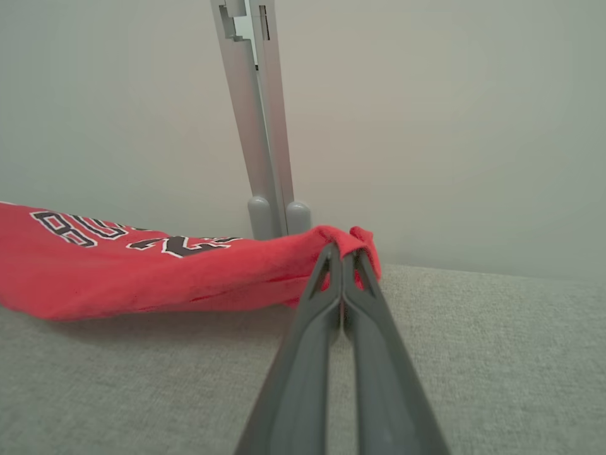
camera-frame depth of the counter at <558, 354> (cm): 15
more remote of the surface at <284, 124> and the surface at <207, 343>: surface at <284, 124>
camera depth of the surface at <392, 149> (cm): 42
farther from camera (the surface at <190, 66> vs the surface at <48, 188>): surface at <48, 188>
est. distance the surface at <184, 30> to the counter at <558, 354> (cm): 50
